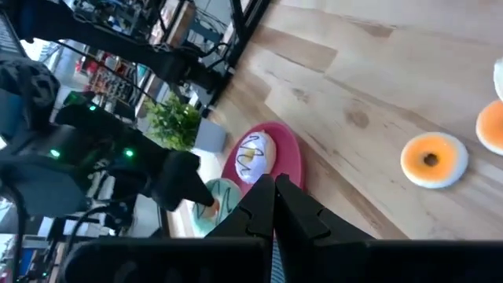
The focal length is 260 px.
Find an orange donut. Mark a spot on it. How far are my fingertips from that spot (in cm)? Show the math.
Where the fingertips would meet: at (277, 188), depth ≈ 11.0 cm
Orange donut: at (434, 158), depth ≈ 22.4 cm
Forward = object depth - fingertip depth = 22.4 - 11.0 = 11.4 cm
Right of the fingertips ≈ 15.1 cm
Down from the fingertips ≈ -0.6 cm
Total distance = √(forward² + right² + down²) = √(11.4² + 15.1² + (-0.6)²) = 18.9 cm
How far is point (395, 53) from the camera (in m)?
0.297
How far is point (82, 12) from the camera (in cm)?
44.6
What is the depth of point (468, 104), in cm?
22.4
